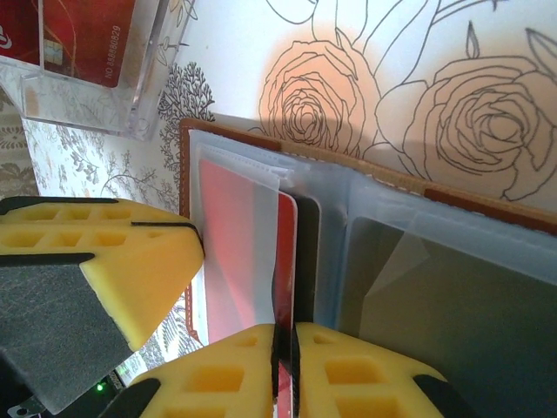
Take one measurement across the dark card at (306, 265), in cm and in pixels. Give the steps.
True size ≈ 3.2 cm
Endpoints: (306, 197), (307, 321)
Size in the image = sqrt((307 - 306)^2 + (321 - 197)^2) = 124 px
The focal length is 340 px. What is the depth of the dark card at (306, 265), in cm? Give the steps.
Depth = focal length * true size / size in the image = 340 * 3.2 / 124 = 8.8 cm
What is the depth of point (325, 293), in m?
0.085
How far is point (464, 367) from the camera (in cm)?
6.3
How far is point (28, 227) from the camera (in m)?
0.107
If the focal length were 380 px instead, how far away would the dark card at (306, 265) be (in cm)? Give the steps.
Depth = focal length * true size / size in the image = 380 * 3.2 / 124 = 9.8 cm
